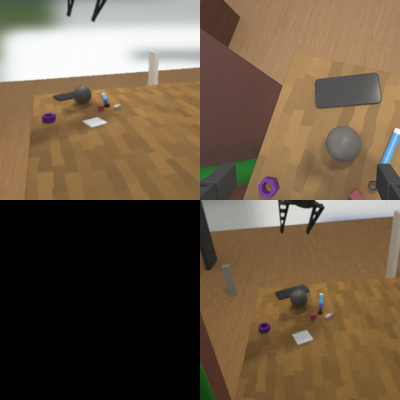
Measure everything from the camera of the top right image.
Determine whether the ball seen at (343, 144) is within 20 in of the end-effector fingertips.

Yes

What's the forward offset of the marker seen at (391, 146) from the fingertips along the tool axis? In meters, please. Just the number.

0.256

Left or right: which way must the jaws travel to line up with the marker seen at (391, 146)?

right

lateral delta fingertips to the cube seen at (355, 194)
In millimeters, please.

right: 77

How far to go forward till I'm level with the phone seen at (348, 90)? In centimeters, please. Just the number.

32.4

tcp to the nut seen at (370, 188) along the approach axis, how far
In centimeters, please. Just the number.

23.9

